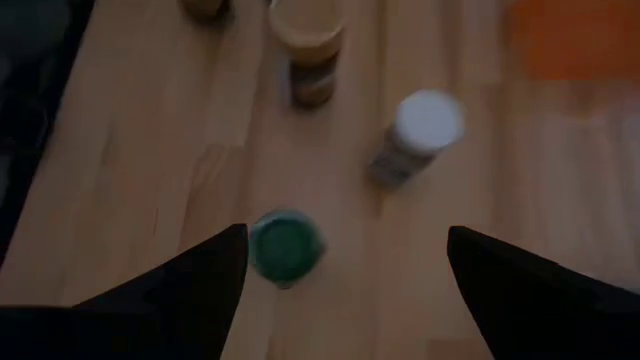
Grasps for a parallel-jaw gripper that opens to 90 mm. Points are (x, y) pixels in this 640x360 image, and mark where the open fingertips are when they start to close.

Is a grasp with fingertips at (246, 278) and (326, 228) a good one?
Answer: Yes

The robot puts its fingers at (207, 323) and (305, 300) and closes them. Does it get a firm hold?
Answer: No

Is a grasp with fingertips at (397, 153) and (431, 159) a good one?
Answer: No

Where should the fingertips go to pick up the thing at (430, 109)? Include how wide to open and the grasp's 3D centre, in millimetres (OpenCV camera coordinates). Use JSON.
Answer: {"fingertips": [[381, 110], [451, 162]], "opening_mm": 68, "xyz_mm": [73, -36, 256]}

